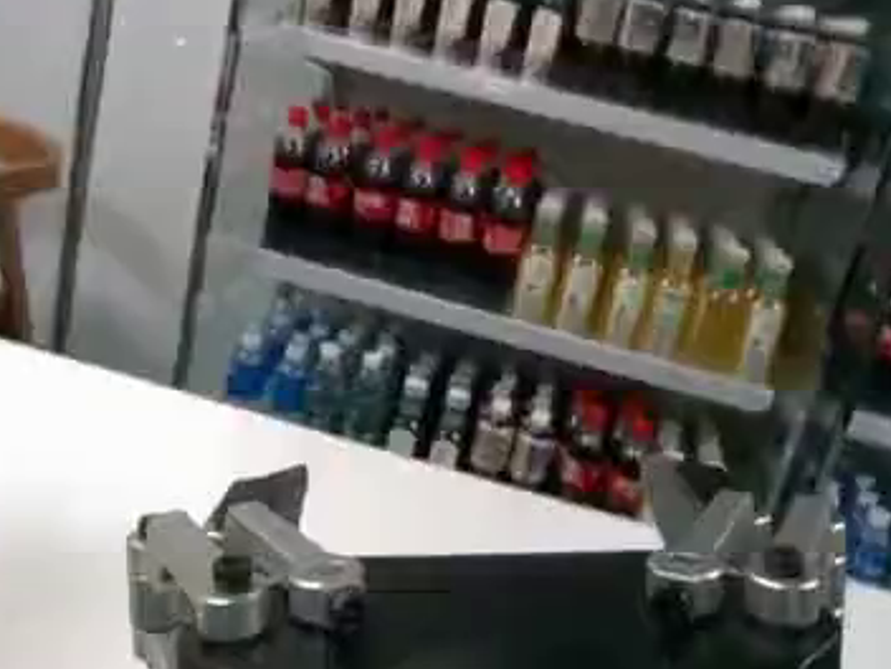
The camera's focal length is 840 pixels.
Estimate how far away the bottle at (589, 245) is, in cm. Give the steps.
Real span ≈ 21.7 cm
Endpoints: (570, 330), (600, 199)
Span in pixels = √((600 − 570)² + (330 − 199)²) = 134 px
Depth = focal length × real span / span in pixels = 840 × 21.7 / 134 = 136.0 cm
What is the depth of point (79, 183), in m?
2.045
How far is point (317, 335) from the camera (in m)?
1.511
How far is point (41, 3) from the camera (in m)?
1.981
